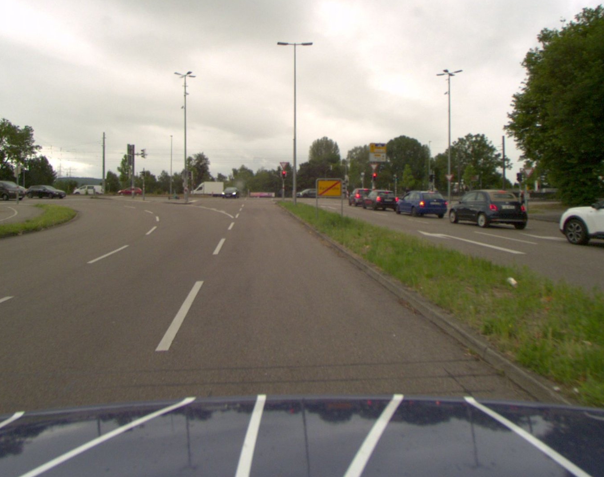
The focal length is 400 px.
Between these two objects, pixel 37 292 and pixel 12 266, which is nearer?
pixel 37 292

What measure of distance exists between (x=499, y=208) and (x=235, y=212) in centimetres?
1621

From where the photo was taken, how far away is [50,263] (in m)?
9.53

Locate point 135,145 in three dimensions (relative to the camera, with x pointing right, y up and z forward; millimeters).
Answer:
(-19414, 10810, 44239)

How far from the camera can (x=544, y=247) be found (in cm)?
1182

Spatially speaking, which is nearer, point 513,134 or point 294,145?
point 294,145

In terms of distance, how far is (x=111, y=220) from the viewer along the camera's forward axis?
21377 millimetres

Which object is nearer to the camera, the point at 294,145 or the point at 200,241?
the point at 200,241

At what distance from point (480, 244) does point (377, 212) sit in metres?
14.3

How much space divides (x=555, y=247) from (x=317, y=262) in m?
6.84

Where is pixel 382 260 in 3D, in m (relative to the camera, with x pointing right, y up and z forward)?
(1.48, -0.37, 8.05)

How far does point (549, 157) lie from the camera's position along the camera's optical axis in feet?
123

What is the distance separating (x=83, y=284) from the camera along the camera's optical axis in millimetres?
7349

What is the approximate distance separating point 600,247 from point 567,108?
31.5 ft

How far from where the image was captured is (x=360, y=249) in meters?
9.52

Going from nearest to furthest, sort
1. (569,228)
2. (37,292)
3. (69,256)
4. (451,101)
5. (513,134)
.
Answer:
(37,292)
(69,256)
(569,228)
(513,134)
(451,101)

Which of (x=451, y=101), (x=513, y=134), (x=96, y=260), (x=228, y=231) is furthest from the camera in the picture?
(x=451, y=101)

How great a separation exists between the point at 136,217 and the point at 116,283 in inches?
663

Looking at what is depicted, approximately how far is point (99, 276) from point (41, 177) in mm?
79022

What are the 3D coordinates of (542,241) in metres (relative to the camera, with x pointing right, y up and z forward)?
(7.21, 0.00, 13.17)

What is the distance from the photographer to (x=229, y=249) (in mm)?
11252

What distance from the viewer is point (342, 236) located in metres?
11.8

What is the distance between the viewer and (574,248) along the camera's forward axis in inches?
461
